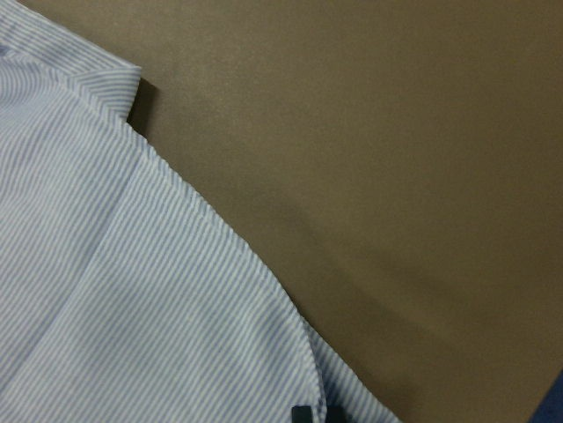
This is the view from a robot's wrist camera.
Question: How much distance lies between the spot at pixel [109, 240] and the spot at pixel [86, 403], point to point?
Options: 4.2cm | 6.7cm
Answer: 6.7cm

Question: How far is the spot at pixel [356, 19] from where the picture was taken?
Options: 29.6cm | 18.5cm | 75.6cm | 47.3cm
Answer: 18.5cm

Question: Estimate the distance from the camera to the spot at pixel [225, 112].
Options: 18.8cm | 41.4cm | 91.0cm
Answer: 18.8cm

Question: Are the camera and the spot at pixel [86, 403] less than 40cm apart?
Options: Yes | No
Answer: Yes

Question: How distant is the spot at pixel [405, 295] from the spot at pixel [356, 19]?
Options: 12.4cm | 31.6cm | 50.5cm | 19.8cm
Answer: 12.4cm

